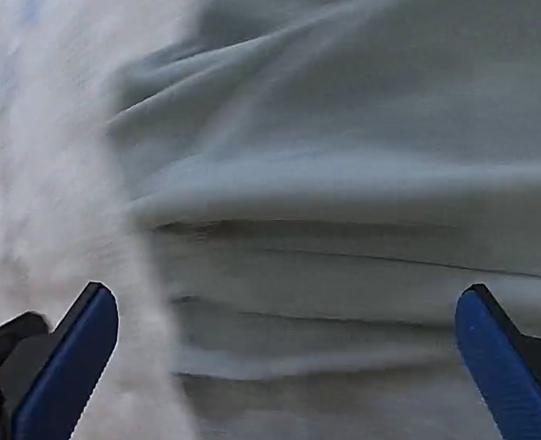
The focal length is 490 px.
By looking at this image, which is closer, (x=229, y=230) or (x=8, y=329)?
(x=8, y=329)

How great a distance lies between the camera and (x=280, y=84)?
9.69 inches

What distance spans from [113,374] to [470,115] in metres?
0.373

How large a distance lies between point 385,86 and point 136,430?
365 mm

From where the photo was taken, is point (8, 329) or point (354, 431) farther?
point (354, 431)

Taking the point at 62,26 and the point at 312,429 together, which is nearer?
the point at 312,429

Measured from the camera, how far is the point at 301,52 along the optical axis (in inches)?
9.11

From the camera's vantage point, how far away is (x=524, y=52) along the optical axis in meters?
0.167

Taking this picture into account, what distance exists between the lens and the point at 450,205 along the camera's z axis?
20.4cm

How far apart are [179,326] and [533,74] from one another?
27.6 centimetres

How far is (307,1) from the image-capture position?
243 mm

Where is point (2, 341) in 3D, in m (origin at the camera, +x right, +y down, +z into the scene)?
(-0.119, 0.058, 0.195)

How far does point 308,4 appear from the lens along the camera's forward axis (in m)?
0.242

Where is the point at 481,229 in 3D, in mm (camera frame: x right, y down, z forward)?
(89, 6, 197)

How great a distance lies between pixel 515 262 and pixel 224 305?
177 mm

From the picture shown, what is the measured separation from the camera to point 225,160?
0.291 meters

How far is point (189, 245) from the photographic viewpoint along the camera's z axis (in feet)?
1.055

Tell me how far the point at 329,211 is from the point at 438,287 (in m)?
0.065

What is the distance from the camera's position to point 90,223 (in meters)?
0.412

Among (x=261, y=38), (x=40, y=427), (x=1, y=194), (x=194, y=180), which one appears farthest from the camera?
(x=1, y=194)

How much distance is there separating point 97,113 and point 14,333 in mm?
236

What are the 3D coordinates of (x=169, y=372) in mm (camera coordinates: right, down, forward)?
(-77, 118, 363)

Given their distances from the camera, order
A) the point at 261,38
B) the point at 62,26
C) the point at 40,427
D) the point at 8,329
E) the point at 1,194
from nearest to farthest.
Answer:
the point at 40,427 → the point at 8,329 → the point at 261,38 → the point at 62,26 → the point at 1,194
